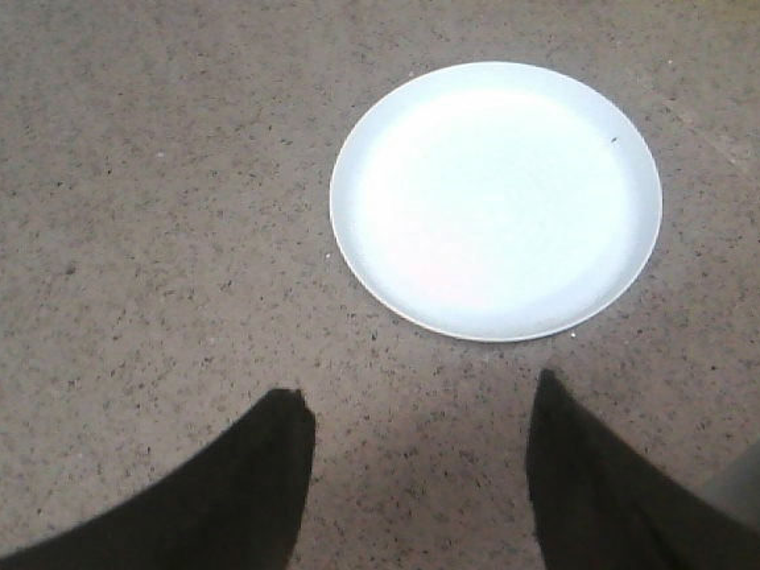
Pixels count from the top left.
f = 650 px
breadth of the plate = 7 inches.
